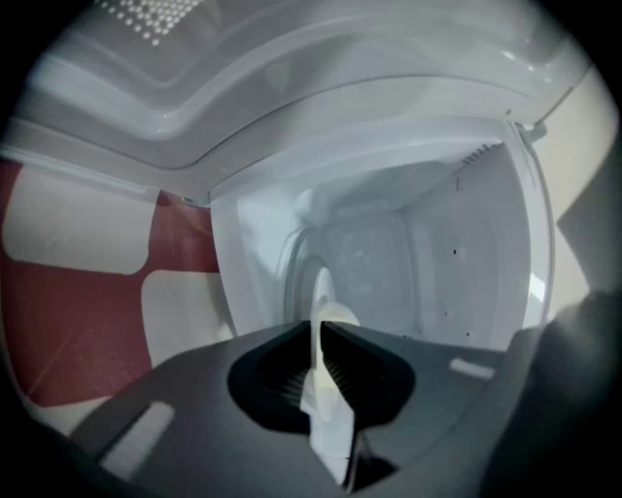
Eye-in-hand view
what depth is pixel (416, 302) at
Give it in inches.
Close to 11.4 inches.
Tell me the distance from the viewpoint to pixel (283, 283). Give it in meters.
It's about 0.125 meters away.
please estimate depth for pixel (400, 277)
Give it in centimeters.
The camera is 30.3 centimeters from pixel (400, 277).
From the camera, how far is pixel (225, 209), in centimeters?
Approximately 8.7 centimeters.
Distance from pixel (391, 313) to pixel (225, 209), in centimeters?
~38.1 centimeters
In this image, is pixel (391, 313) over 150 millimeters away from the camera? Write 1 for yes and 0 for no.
1
